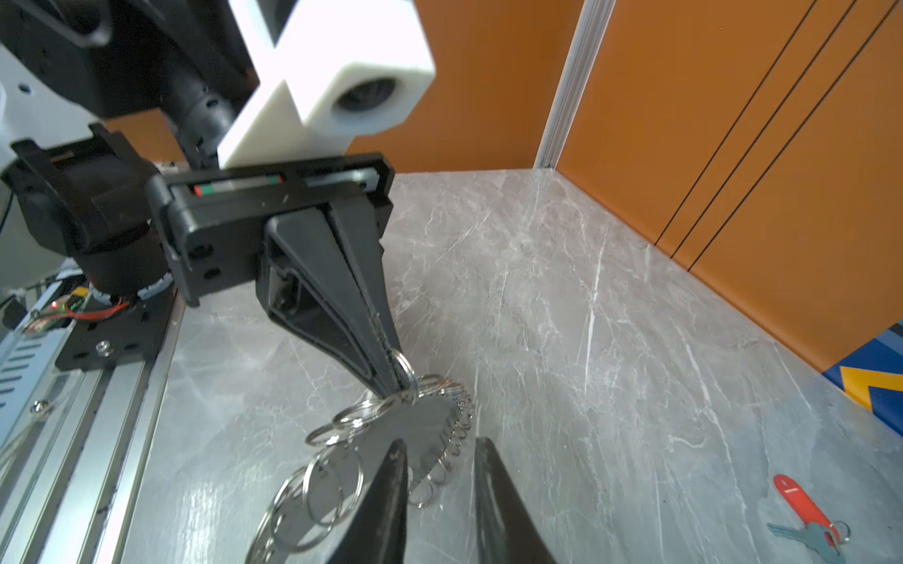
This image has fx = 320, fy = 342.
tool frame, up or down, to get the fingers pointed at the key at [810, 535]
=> Down.
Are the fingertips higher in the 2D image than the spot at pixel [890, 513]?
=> Yes.
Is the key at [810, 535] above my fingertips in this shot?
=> No.
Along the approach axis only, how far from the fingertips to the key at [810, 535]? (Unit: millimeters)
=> 76 millimeters.
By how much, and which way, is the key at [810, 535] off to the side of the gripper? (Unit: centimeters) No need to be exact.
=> Right by 30 centimeters.
